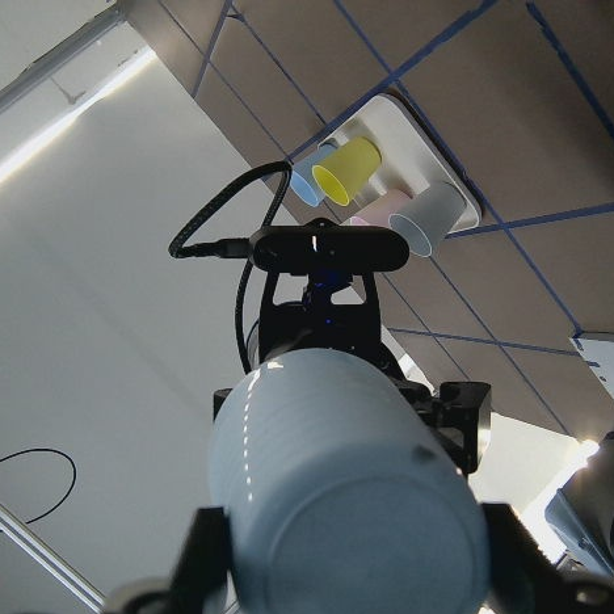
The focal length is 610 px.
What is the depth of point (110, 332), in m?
2.31
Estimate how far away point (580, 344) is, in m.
0.85
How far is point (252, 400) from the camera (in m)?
0.18
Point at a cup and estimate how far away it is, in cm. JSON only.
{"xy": [347, 169], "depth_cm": 88.5}
